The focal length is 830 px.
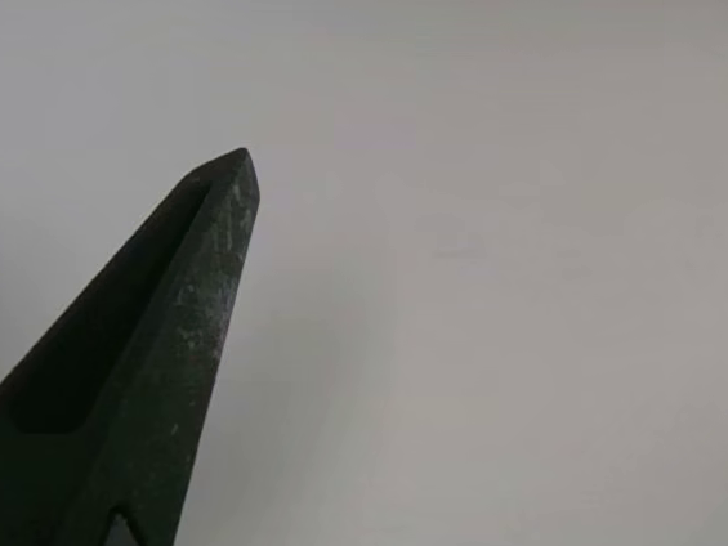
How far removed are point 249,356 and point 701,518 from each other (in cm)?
16.2

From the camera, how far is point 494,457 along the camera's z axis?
280 millimetres

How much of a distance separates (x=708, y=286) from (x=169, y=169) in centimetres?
20.8

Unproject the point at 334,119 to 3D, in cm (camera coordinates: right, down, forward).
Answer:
(-1.1, -6.1, 33.1)

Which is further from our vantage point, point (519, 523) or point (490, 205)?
point (490, 205)

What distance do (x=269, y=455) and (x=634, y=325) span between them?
134 millimetres

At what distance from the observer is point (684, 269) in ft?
0.981

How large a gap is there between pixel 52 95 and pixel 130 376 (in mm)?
286

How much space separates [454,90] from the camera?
333 millimetres

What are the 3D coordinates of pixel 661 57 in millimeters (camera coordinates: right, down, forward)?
(126, -92, 334)

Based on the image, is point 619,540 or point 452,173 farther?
point 452,173

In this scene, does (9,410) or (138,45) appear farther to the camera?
(138,45)

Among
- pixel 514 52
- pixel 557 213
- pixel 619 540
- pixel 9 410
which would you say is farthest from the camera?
pixel 514 52

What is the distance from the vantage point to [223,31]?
350 mm

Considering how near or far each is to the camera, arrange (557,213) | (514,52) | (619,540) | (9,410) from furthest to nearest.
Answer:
(514,52) → (557,213) → (619,540) → (9,410)

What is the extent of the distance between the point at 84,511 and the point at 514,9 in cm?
31.4

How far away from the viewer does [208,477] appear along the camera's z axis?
0.935 feet

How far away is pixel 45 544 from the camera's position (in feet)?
0.233

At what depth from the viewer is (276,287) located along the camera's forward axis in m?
0.307

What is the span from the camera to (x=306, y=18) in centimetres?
35.0

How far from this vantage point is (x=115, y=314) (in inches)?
3.75

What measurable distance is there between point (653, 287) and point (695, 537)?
0.087 meters

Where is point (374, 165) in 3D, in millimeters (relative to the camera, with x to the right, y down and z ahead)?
(5, -42, 323)
